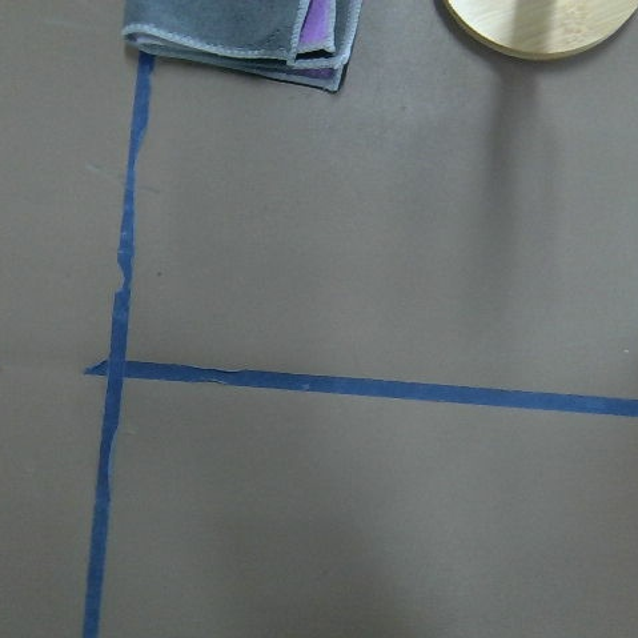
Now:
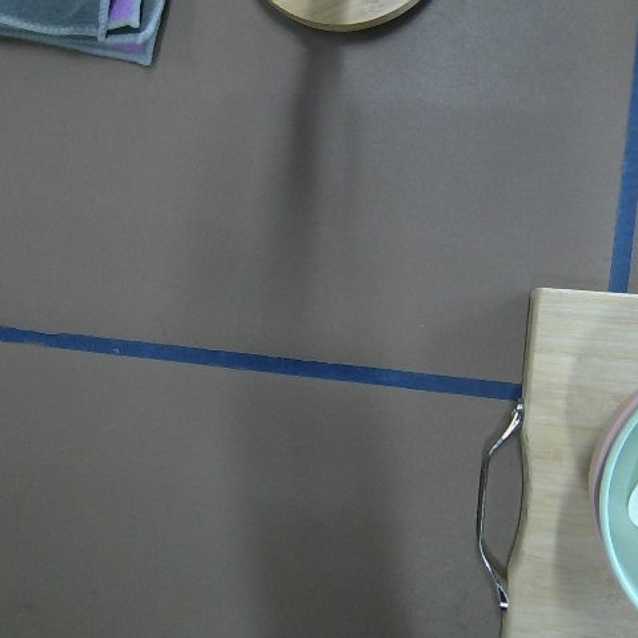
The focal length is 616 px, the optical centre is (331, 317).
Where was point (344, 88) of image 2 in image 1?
[539, 117]
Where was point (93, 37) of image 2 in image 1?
[283, 61]
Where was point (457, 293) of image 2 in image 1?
out of view
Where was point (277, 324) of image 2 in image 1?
[478, 354]
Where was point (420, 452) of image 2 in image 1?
[628, 478]
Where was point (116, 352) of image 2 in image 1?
[305, 388]
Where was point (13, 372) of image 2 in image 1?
[190, 412]
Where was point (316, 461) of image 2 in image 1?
[522, 493]
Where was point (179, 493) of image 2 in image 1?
[377, 533]
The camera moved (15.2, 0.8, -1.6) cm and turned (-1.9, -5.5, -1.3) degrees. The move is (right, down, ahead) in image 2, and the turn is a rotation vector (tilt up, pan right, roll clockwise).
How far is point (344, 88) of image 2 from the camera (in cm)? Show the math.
In image 1: (539, 117)
Lens distortion: small
With the camera's turn undone = (539, 117) rotated by (1.9, 5.5, 1.3) degrees = (615, 92)
Disparity in x = 615 − 344 = 271 px
Pixels from centre = 615 − 331 = 284 px
Depth = (focal length × move right − pixels from centre × move ahead) / disparity = (616 × 15.2 − 284 × (-1.6)) / 271 = (9363.2 − (-454.4)) / 271 = 9817.6 / 271 = 36.2 cm
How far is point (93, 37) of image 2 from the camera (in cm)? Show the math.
In image 1: (283, 61)
Lens distortion: small
With the camera's turn undone = (283, 61) rotated by (1.9, 5.5, 1.3) degrees = (348, 37)
Disparity in x = 348 − 93 = 255 px
Pixels from centre = 348 − 331 = 17 px
Depth = (focal length × move right − pixels from centre × move ahead) / disparity = (616 × 15.2 − 17 × (-1.6)) / 255 = (9363.2 − (-27.2)) / 255 = 9390.4 / 255 = 36.8 cm
